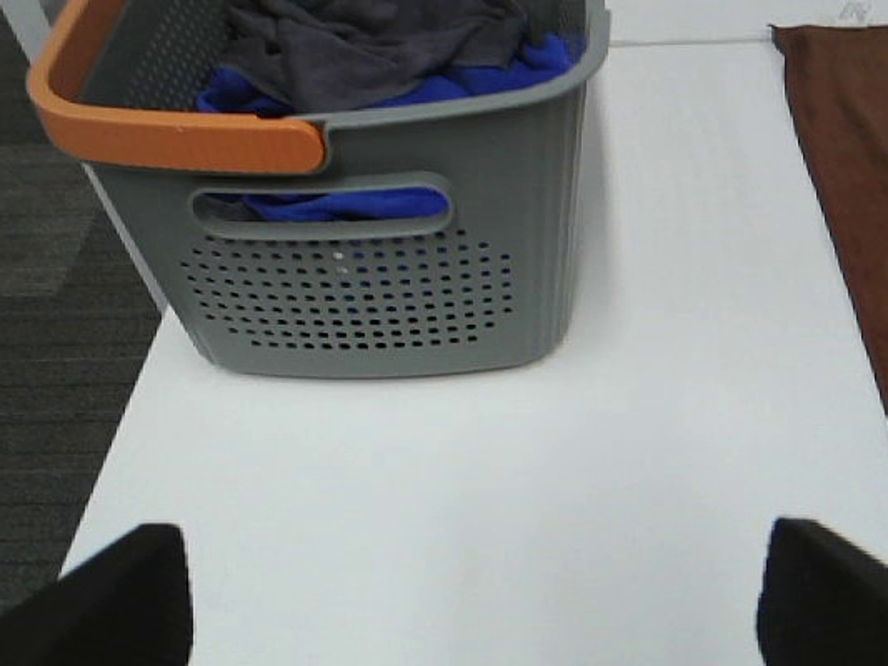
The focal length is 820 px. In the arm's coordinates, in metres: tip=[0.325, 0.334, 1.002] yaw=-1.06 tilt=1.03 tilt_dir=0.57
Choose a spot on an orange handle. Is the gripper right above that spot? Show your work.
Orange handle: at (145, 127)
Spot straight below the gripper: below the picture
Gap right in the picture ≈ -0.143 m
Gap up in the picture ≈ 0.242 m
Picture right, in the arm's axes = (cos(yaw), sin(yaw)) = (cos(-1.06), sin(-1.06)) = (0.489, -0.872)
Picture up, in the arm's axes = (-sin(yaw), cos(yaw)) = (0.872, 0.489)
Move = gap right × picture right + gap up × picture up = -0.143 × (0.489, -0.872) + 0.242 × (0.872, 0.489) = (0.141, 0.243) m
Target = tip + move = (0.325, 0.334) + (0.141, 0.243) = (0.466, 0.577) m
Distance to move = √(0.141² + 0.243²) = 0.281 m
Lined up (within 0.02 m)? 0.281 ≥ 0.02, so no
